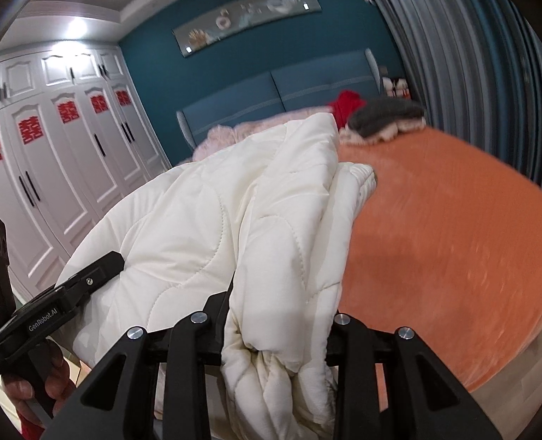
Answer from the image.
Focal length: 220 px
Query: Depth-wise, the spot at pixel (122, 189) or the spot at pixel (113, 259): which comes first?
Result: The spot at pixel (113, 259)
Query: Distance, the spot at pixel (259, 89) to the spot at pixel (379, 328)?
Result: Around 6.2ft
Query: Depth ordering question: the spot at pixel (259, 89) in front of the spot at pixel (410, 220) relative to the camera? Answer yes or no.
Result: No
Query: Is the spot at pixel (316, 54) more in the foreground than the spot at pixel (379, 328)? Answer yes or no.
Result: No
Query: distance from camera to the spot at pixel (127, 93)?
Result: Around 5.3ft
